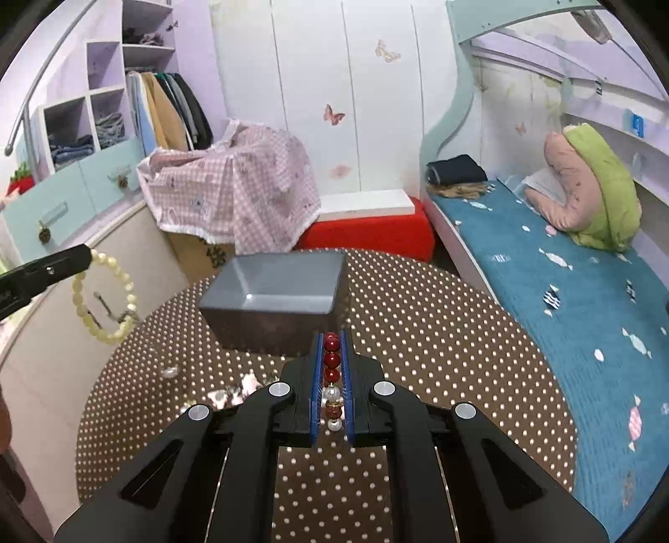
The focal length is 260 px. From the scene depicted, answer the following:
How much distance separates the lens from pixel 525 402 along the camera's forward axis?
0.167m

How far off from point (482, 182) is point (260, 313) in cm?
144.2

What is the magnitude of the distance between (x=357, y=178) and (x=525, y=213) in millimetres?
1015

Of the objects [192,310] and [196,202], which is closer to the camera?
[192,310]

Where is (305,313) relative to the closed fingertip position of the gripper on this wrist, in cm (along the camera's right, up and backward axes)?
(-2.1, 0.7, -8.3)

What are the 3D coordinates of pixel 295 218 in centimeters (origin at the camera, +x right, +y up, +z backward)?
(-16.9, 29.1, -124.4)

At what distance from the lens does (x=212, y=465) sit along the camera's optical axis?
0.163 ft

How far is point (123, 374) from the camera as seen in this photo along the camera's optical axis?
248mm

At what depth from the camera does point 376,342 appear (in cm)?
26.1

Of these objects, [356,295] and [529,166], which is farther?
[529,166]

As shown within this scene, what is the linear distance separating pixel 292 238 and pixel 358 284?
2.928 feet

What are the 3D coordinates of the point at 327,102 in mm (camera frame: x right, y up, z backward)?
(-12, 1000, -1233)

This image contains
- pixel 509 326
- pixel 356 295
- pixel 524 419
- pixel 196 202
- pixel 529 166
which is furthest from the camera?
pixel 529 166

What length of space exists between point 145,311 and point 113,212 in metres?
0.434

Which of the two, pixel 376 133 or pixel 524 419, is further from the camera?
pixel 376 133

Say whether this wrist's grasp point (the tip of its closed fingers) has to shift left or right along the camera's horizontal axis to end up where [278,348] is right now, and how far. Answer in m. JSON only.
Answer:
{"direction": "left", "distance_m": 0.053}

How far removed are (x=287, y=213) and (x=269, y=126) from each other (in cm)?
52.4

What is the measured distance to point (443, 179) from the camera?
3.915 feet

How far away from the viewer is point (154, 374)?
25.2cm

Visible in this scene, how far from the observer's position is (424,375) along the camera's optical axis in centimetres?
21.9

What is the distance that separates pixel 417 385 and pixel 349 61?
1.560m

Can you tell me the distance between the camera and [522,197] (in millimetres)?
1158

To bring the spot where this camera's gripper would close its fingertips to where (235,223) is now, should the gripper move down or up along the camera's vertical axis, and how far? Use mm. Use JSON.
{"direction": "up", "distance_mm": 222}

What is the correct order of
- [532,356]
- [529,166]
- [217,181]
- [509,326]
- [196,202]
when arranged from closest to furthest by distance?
[532,356] → [509,326] → [217,181] → [196,202] → [529,166]

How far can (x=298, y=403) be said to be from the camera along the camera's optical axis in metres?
0.069

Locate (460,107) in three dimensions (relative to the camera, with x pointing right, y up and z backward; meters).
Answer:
(0.767, 1.005, -1.135)

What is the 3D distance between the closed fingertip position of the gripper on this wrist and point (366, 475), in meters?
0.121
